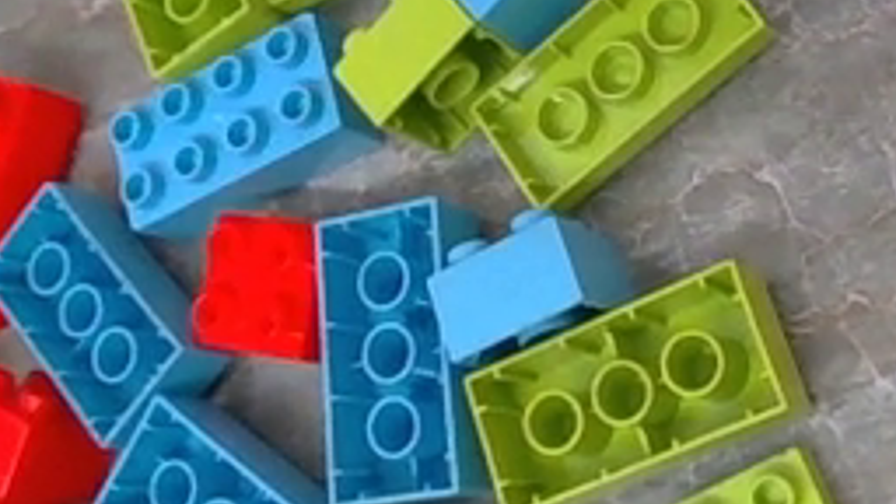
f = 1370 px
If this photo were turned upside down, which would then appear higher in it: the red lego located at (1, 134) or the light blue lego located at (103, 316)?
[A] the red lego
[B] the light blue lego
B
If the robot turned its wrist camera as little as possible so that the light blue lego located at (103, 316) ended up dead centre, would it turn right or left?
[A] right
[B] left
B
